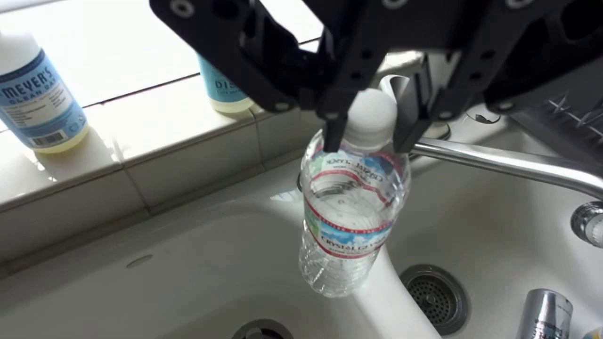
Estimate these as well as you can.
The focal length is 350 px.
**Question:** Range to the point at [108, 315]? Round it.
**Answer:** 0.38 metres

